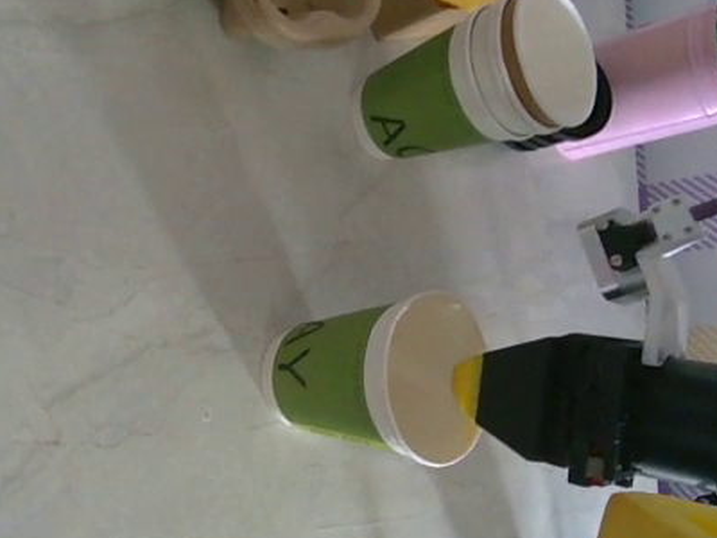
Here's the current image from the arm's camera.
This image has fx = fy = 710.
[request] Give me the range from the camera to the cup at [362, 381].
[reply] 34.8 cm
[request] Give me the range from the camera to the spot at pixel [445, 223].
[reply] 57.3 cm
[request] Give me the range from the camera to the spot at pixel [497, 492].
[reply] 58.2 cm
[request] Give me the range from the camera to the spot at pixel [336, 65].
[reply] 50.0 cm
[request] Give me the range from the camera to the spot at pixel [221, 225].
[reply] 41.1 cm
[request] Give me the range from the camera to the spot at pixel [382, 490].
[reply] 48.6 cm
